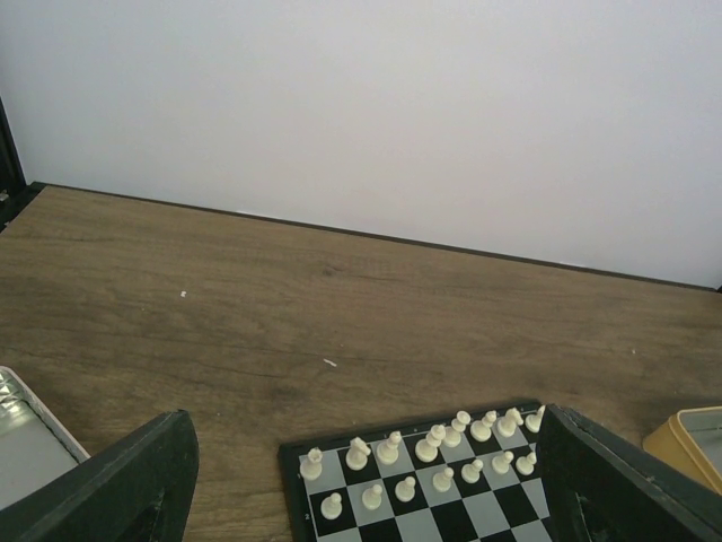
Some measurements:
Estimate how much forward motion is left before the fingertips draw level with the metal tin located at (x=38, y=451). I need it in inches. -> ~7in
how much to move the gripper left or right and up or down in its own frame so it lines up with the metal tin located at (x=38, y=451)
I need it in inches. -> Left 10in / down 8in
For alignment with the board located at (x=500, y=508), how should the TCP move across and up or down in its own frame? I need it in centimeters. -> Right 11cm / down 27cm
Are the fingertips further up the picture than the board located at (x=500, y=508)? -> Yes
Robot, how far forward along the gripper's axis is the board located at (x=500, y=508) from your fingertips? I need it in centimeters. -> ~18cm
